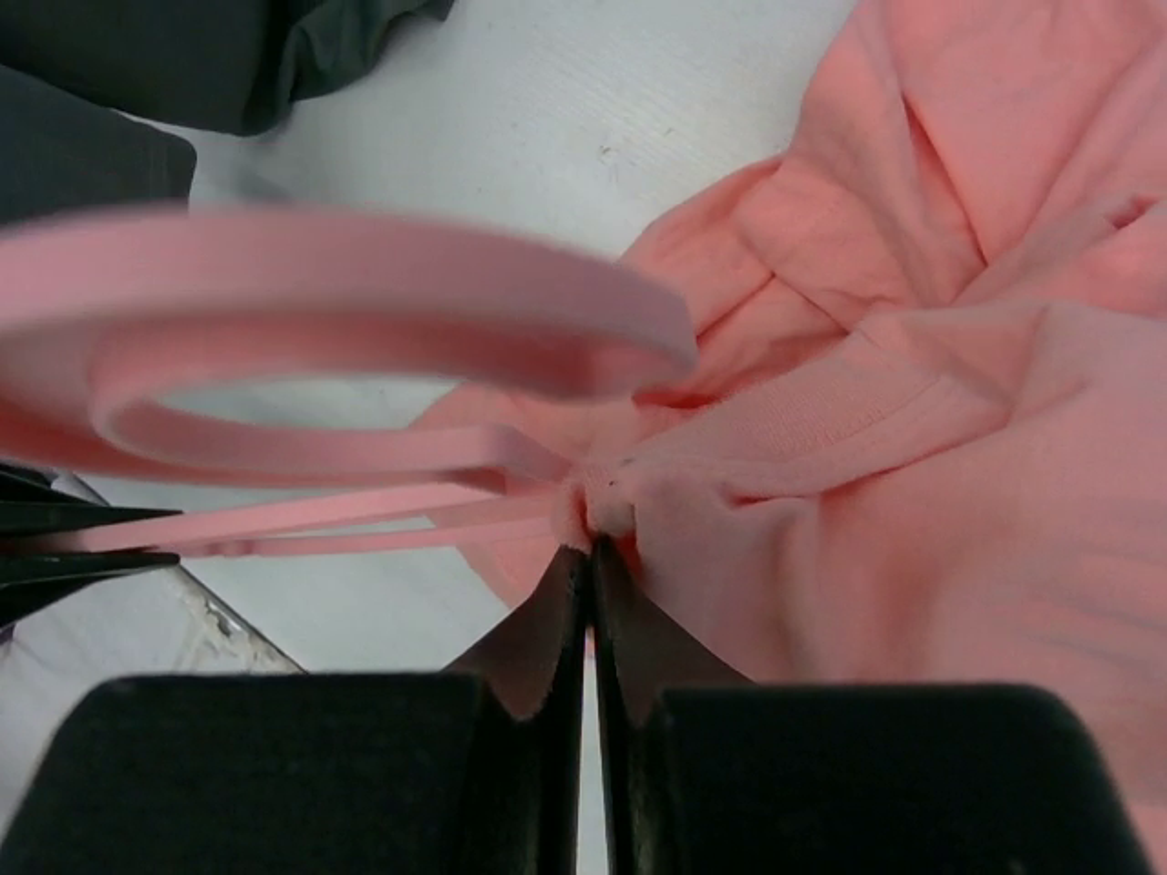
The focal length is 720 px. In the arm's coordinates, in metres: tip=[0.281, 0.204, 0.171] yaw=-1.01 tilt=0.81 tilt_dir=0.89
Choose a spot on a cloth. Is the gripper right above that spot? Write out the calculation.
Cloth: pixel (901, 478)
Spot straight below the gripper: (591, 535)
Gap right in the image: about 0.065 m
Gap up in the image: about 0.004 m
Image right, in the arm's axes = (cos(yaw), sin(yaw)) = (cos(-1.01), sin(-1.01)) = (0.532, -0.847)
Image up, in the arm's axes = (-sin(yaw), cos(yaw)) = (0.847, 0.532)
Move = gap right * image right + gap up * image up = 0.065 * (0.532, -0.847) + 0.004 * (0.847, 0.532) = (0.038, -0.053) m
New position = tip + move = (0.281, 0.204) + (0.038, -0.053) = (0.319, 0.151) m
Distance to move = sqrt(0.038^2 + (-0.053)^2) = 0.065 m
Lined up (within 0.02 m)? 0.065 >= 0.02, so no
